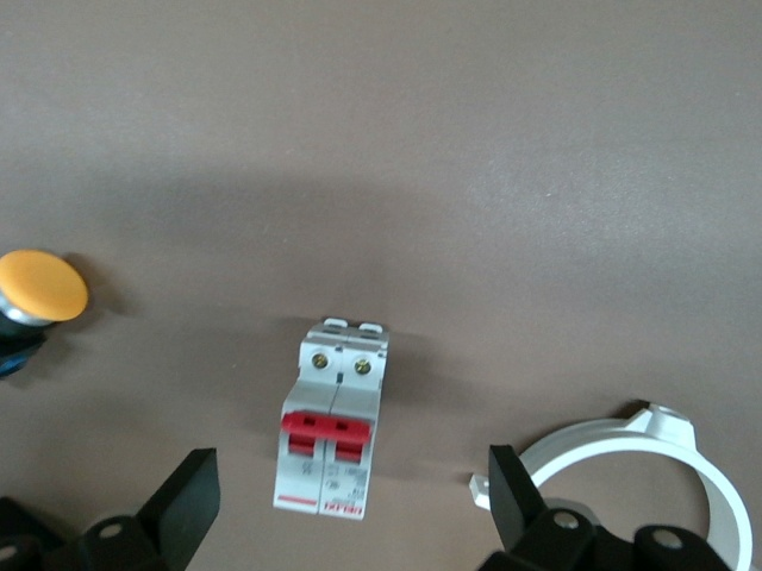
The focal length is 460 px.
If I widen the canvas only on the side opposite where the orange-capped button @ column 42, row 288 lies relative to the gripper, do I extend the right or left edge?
Right
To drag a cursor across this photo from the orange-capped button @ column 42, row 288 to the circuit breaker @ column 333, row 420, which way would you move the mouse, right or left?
Right
